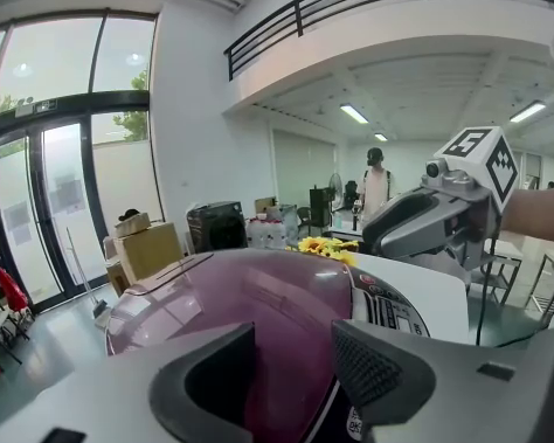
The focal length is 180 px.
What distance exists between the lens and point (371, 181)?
197.2 centimetres

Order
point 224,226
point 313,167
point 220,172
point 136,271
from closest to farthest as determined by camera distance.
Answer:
point 136,271 < point 224,226 < point 220,172 < point 313,167

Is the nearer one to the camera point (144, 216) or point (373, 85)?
point (144, 216)

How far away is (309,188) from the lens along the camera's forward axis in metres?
5.086

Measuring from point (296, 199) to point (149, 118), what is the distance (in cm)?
364.6

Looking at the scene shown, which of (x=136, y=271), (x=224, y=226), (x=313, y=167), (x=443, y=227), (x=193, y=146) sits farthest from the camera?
(x=313, y=167)

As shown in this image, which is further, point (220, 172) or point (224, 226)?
point (220, 172)

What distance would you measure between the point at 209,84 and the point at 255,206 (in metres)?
2.452

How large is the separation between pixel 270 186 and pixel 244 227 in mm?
1753

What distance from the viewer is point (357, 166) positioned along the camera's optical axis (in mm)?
5747

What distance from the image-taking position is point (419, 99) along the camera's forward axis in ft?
7.887

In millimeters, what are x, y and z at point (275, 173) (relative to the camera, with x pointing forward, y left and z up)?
(3995, 48, 1097)

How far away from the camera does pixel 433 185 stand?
0.170 m

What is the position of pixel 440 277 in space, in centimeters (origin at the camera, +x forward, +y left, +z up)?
(43.6, -54.8, -18.1)

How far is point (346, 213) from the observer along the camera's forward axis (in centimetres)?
609.5

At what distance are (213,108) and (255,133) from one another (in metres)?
0.999

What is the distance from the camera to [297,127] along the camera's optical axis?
14.247 ft

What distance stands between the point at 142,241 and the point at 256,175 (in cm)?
264.4

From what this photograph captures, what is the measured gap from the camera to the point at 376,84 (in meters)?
2.243

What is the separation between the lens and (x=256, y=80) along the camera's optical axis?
7.198ft

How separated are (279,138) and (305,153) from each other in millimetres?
1051

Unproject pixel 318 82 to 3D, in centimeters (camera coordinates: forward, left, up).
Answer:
(238.8, -60.9, 222.3)

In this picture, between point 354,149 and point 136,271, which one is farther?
point 354,149
